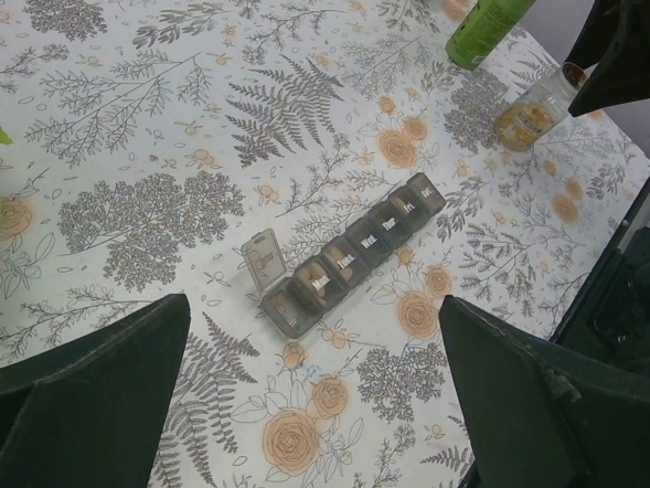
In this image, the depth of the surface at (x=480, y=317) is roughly 5 inches.
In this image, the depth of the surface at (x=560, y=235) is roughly 19 inches.
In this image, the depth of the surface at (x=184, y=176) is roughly 13 inches.
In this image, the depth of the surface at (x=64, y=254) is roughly 11 inches.
